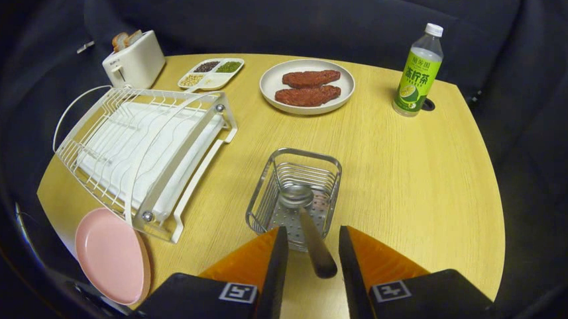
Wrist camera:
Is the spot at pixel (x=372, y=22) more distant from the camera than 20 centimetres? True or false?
true
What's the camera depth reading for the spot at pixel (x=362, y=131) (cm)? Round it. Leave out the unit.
35
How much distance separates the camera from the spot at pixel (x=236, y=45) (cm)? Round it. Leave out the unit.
61
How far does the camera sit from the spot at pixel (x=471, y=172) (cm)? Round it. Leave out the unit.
27
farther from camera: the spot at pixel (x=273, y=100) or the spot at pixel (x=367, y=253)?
spot at pixel (x=273, y=100)
